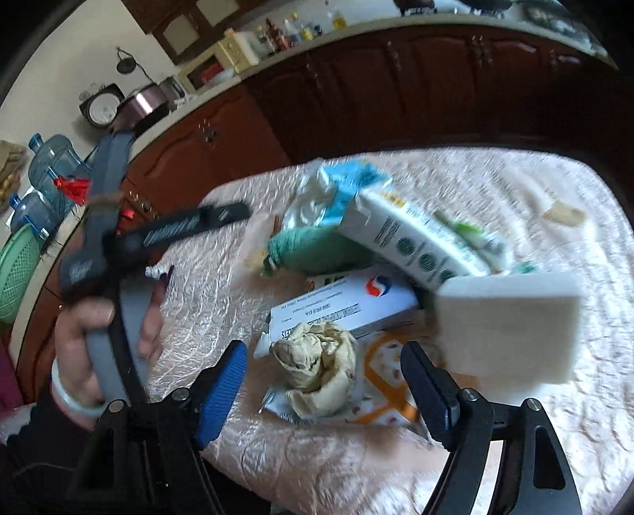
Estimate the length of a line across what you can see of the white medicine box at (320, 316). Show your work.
Physical size: about 10.0 cm
Endpoints: (267, 334), (411, 286)
Apparent size = sqrt((411 - 267)^2 + (334 - 286)^2) = 152 px
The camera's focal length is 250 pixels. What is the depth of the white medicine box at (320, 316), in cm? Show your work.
Distance from the camera = focal length * physical size / apparent size = 250 * 10.0 / 152 = 16.4 cm
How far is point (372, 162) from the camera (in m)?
0.317
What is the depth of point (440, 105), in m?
0.838
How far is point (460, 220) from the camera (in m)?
0.203
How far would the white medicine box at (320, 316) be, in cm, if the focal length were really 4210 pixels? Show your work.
Distance from the camera = focal length * physical size / apparent size = 4210 * 10.0 / 152 = 277.0 cm
